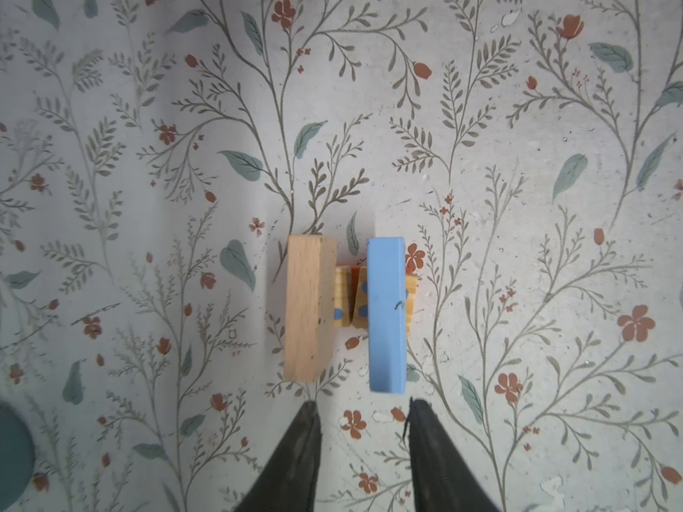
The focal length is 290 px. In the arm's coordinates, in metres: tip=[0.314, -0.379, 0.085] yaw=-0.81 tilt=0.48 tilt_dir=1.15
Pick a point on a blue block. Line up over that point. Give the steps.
Blue block: at (385, 314)
Where the gripper would land: (378, 382)
Offset right in the picture ≈ 0.002 m
Offset up in the picture ≈ 0.027 m
Picture right, in the arm's axes = (cos(yaw), sin(yaw)) = (cos(-0.81), sin(-0.81)) = (0.689, -0.724)
Picture up, in the arm's axes = (-sin(yaw), cos(yaw)) = (0.724, 0.689)
Move = offset right × picture right + offset up × picture up = 0.002 × (0.689, -0.724) + 0.027 × (0.724, 0.689) = (0.021, 0.017) m
New position = tip + move = (0.314, -0.379) + (0.021, 0.017) = (0.335, -0.362) m
Distance to move = √(0.021² + 0.017²) = 0.027 m
Lined up already (within 0.02 m)? 0.027 ≥ 0.02, so no
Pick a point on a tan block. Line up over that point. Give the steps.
Tan block: at (308, 308)
Where the gripper would land: (378, 382)
Offset right in the picture ≈ -0.030 m
Offset up in the picture ≈ 0.028 m
Picture right, in the arm's axes = (cos(yaw), sin(yaw)) = (cos(-0.81), sin(-0.81)) = (0.689, -0.724)
Picture up, in the arm's axes = (-sin(yaw), cos(yaw)) = (0.724, 0.689)
Move = offset right × picture right + offset up × picture up = -0.030 × (0.689, -0.724) + 0.028 × (0.724, 0.689) = (0.000, 0.041) m
New position = tip + move = (0.314, -0.379) + (0.000, 0.041) = (0.314, -0.338) m
Distance to move = √(0.000² + 0.041²) = 0.041 m
Lined up already (within 0.02 m)? 0.041 ≥ 0.02, so no
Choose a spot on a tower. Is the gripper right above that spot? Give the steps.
Tower: at (351, 306)
Where the gripper would land: (378, 382)
Offset right in the picture ≈ -0.020 m
Offset up in the picture ≈ 0.023 m
Picture right, in the arm's axes = (cos(yaw), sin(yaw)) = (cos(-0.81), sin(-0.81)) = (0.689, -0.724)
Picture up, in the arm's axes = (-sin(yaw), cos(yaw)) = (0.724, 0.689)
Move = offset right × picture right + offset up × picture up = -0.020 × (0.689, -0.724) + 0.023 × (0.724, 0.689) = (0.003, 0.030) m
New position = tip + move = (0.314, -0.379) + (0.003, 0.030) = (0.317, -0.349) m
Distance to move = √(0.003² + 0.030²) = 0.030 m
Lined up (within 0.02 m)? 0.030 ≥ 0.02, so no
